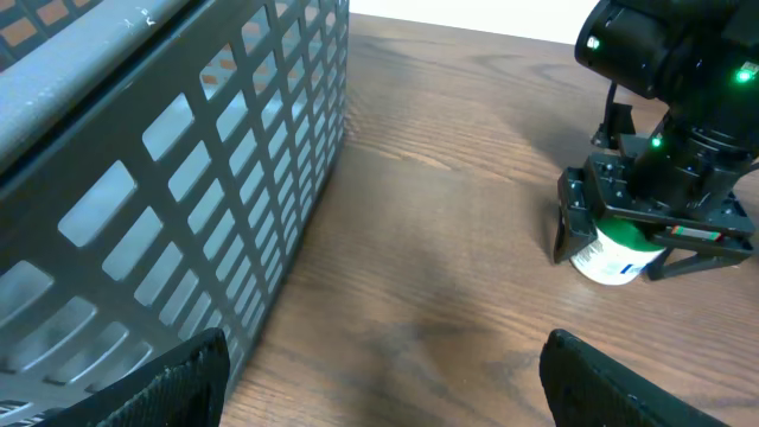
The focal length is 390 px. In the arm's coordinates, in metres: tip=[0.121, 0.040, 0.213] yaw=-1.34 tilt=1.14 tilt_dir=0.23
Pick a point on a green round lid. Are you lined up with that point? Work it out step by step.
Green round lid: pixel (618, 229)
Spot straight below the gripper: below the image
Gap right in the image ~ 0.188 m
Gap up in the image ~ 0.147 m
Image right, in the arm's axes = (cos(yaw), sin(yaw)) = (cos(-1.34), sin(-1.34)) = (0.229, -0.973)
Image up, in the arm's axes = (-sin(yaw), cos(yaw)) = (0.973, 0.229)
Move = gap right * image right + gap up * image up = 0.188 * (0.229, -0.973) + 0.147 * (0.973, 0.229) = (0.186, -0.149) m
New position = tip + move = (0.121, 0.040) + (0.186, -0.149) = (0.307, -0.109) m
Distance to move = sqrt(0.186**2 + (-0.149)**2) = 0.238 m
Lined up (within 0.02 m)? 0.238 >= 0.02, so no
